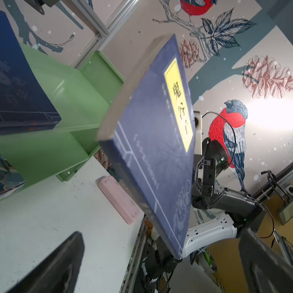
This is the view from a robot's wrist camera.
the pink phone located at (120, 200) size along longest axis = 0.21 meters
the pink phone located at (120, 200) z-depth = 0.66 meters
